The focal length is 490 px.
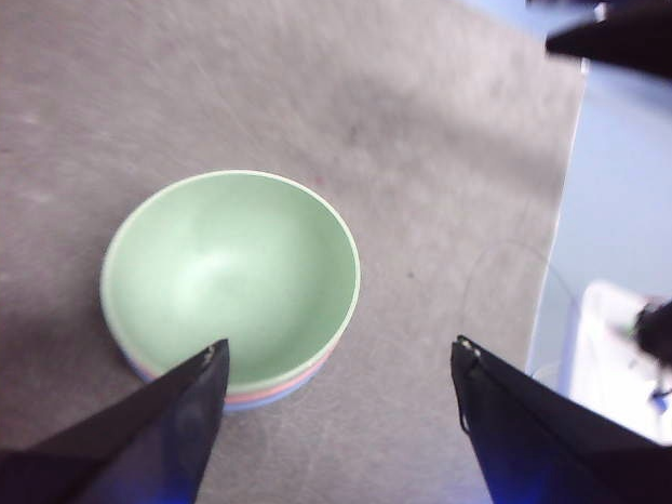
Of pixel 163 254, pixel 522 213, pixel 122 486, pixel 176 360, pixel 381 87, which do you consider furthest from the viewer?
pixel 381 87

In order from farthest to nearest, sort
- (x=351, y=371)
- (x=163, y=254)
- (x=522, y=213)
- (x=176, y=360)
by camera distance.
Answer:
(x=522, y=213) > (x=351, y=371) > (x=163, y=254) > (x=176, y=360)

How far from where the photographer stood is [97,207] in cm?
43.0

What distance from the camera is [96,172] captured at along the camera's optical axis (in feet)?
1.47

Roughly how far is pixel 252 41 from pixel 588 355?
503 millimetres

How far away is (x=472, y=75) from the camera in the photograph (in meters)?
0.66

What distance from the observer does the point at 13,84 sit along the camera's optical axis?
479 millimetres

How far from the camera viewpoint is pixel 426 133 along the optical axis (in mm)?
576

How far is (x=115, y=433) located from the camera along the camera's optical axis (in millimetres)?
68

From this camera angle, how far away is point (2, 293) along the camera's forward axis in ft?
1.23

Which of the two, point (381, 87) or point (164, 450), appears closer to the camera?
point (164, 450)

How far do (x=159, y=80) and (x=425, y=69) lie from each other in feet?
1.08

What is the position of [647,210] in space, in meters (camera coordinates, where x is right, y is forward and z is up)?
(0.376, 0.591, 0.050)

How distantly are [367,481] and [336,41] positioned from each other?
51.6cm

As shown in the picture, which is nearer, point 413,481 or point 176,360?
point 176,360

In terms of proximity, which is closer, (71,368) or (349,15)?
(71,368)

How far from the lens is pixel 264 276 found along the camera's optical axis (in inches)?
15.47

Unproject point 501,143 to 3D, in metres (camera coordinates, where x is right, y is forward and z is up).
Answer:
(0.202, 0.597, 0.132)

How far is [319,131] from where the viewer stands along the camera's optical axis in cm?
53.9

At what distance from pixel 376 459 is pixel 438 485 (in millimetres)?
50

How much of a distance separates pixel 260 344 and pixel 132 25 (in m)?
0.41

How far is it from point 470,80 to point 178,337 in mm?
508

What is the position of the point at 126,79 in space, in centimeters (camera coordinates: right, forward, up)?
(-21.6, 51.4, 17.9)
